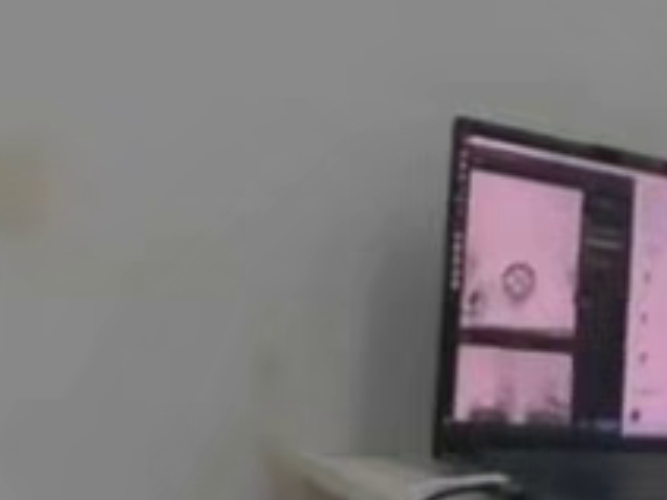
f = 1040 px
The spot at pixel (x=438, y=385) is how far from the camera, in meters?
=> 0.758 meters
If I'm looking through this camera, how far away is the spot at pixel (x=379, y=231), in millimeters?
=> 849 millimeters
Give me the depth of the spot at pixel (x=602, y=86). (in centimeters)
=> 94.5 centimeters
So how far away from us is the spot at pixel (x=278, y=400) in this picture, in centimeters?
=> 80.7 centimeters
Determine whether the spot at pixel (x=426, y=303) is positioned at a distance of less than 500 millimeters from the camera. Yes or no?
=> no
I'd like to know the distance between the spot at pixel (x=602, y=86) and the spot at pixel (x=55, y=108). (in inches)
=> 19.2 inches
